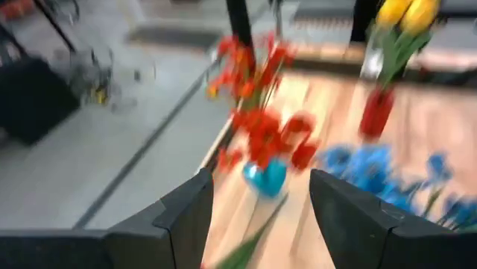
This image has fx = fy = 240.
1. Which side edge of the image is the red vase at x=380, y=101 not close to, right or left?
left
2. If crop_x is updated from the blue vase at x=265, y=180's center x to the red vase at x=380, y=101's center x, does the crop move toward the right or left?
right
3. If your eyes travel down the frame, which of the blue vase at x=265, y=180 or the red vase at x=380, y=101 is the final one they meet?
the blue vase
